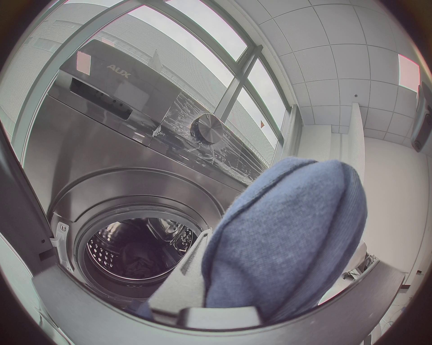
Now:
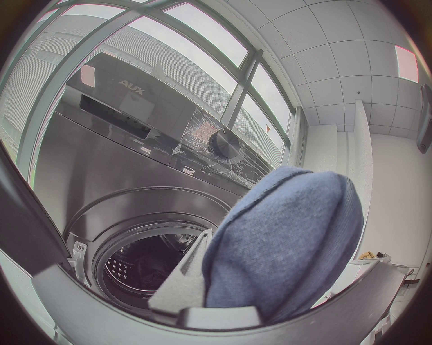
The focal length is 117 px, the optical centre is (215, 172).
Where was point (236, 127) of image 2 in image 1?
[230, 121]
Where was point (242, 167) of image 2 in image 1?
[225, 154]
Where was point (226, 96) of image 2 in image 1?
[222, 90]
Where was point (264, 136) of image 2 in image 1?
[258, 131]
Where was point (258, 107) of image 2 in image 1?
[253, 102]
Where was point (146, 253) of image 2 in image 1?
[131, 242]
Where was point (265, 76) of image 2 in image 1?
[263, 73]
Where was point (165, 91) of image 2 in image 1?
[151, 75]
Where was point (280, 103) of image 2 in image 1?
[276, 100]
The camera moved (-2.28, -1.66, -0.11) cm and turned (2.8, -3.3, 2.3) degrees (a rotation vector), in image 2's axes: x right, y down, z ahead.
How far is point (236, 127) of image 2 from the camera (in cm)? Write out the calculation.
In image 1: (230, 121)
Lens distortion: small
Corrected for the turn = (230, 121) rotated by (-2.8, 3.3, -2.3) degrees = (235, 127)
Shift in x = 235 - 236 = -1 px, too small to triangulate
Depth by eye ≈ 126.7 cm
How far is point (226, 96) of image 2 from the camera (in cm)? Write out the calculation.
In image 1: (222, 90)
Lens distortion: too large to triangulate
Depth by eye ≈ 117.6 cm
